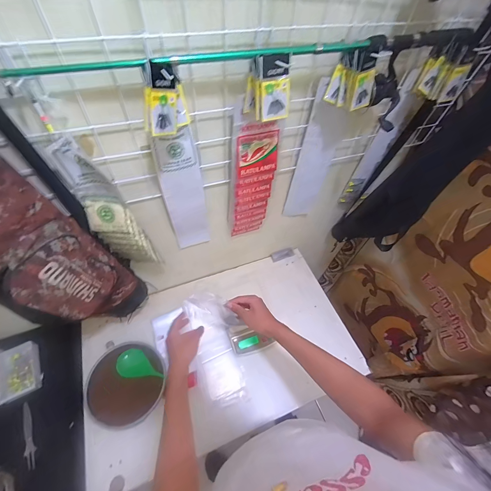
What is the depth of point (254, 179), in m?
0.651
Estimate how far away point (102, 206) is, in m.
0.513
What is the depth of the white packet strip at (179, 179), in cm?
61.2
